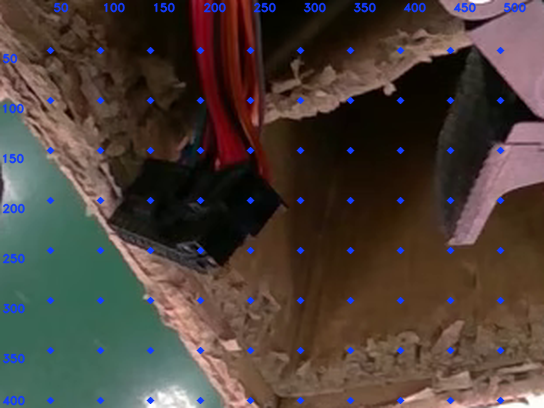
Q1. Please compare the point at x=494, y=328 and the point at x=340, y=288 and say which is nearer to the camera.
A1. the point at x=494, y=328

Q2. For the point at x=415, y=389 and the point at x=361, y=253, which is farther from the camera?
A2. the point at x=361, y=253

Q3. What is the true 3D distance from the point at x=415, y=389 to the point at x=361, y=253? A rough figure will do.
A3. 64 mm

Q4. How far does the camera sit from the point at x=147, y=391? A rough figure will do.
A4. 1725 mm

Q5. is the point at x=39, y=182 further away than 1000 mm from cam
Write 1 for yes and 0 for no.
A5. 1

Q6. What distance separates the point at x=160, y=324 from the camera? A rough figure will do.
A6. 1603 mm

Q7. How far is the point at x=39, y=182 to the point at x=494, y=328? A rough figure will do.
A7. 1338 mm

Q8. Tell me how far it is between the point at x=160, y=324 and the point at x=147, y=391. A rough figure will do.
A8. 218 mm

